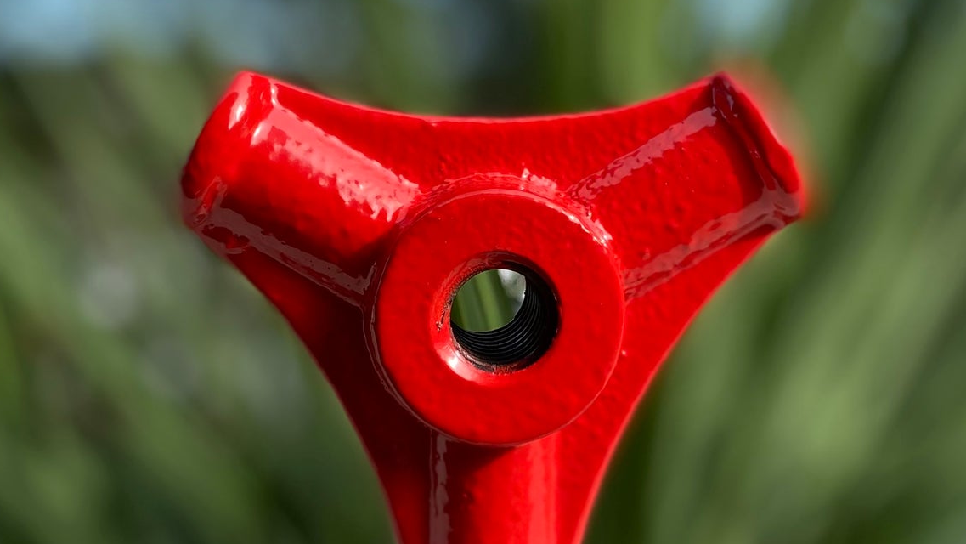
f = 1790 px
Distance from the cast iron part at (x=531, y=377) to the black threaded bore at (x=515, y=331) (millimetres)? No need to be exact.
about 16 millimetres
So how far away from us is the black threaded bore in this picture (millimetres)? No need to be exact.
about 235 millimetres
The circular hub at (x=511, y=354) and the threaded center hole at (x=504, y=318): distance (millimetres)? No need to be exact.
about 21 millimetres
Estimate depth: the spot at (x=533, y=365). (in millimetres) No need to be exact.
about 221 millimetres
So how far away from us is the cast iron part in this picture (millimetres)? No need to be exact.
about 220 millimetres
what is distance between the spot at (x=533, y=365) and the spot at (x=567, y=520)
(in millimetres) No need to be exact.
about 32 millimetres
Tell me the distance from the camera to the threaded center hole. (in millimetres) No need to be exact.
about 250 millimetres
